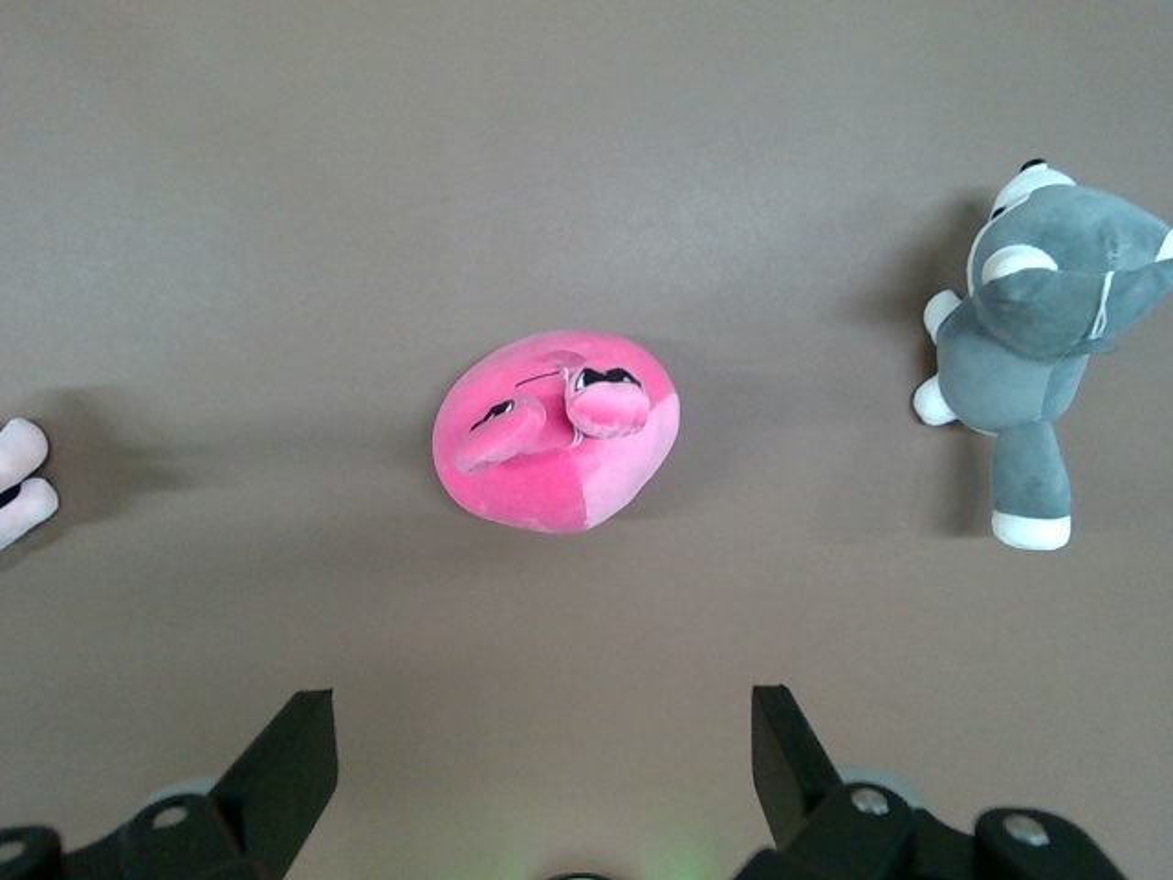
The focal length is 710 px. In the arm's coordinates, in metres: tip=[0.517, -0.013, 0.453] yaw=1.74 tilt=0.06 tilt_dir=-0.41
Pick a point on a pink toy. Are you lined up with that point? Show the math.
Pink toy: pixel (556, 429)
Where the gripper would land: (584, 457)
Offset right in the image ~ -0.017 m
Offset up in the image ~ 0.020 m
Image right, in the arm's axes = (cos(yaw), sin(yaw)) = (cos(1.74), sin(1.74)) = (-0.168, 0.986)
Image up, in the arm's axes = (-sin(yaw), cos(yaw)) = (-0.986, -0.168)
Move = offset right * image right + offset up * image up = -0.017 * (-0.168, 0.986) + 0.020 * (-0.986, -0.168) = (-0.017, -0.020) m
Target = tip + move = (0.517, -0.013) + (-0.017, -0.020) = (0.500, -0.033) m
Distance to move = sqrt((-0.017)**2 + (-0.020)**2) = 0.026 m
Lined up (within 0.02 m)? 0.026 >= 0.02, so no
